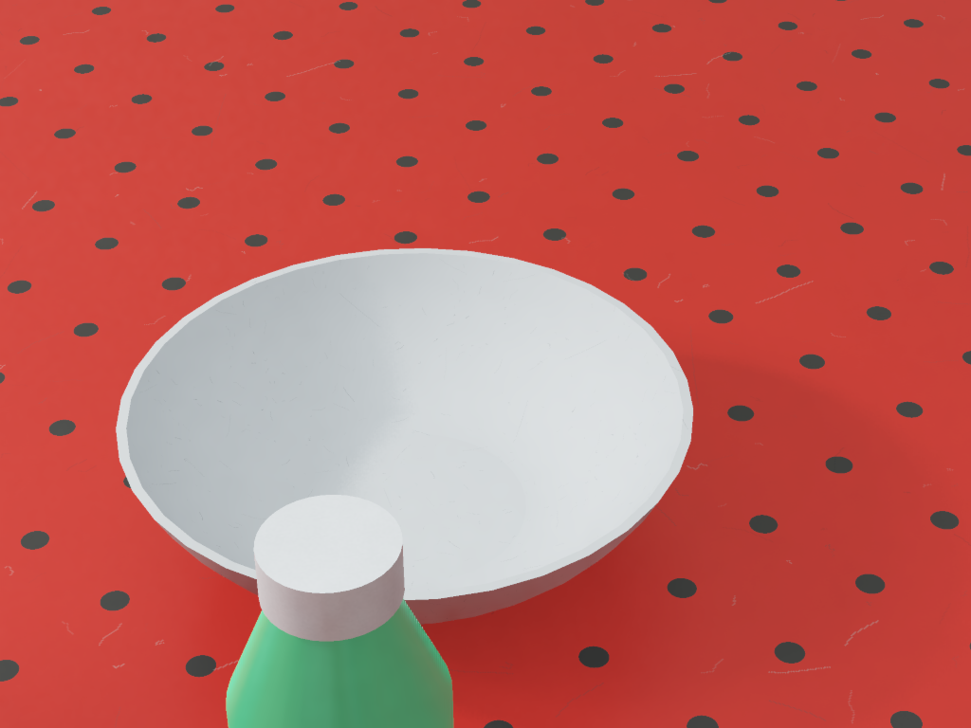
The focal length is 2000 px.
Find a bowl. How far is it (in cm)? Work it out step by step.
Location: (412, 419)
Endpoints: (129, 381), (674, 477)
Size in pixels = sqrt((674 - 129)^2 + (477 - 381)^2) = 553 px
True size: about 16.9 cm
Distance from the camera = focal length * true size / size in pixels = 2000 * 16.9 / 553 = 61.1 cm
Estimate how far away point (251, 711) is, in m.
0.414
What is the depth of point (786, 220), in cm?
76.3
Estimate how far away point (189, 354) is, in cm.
63.4
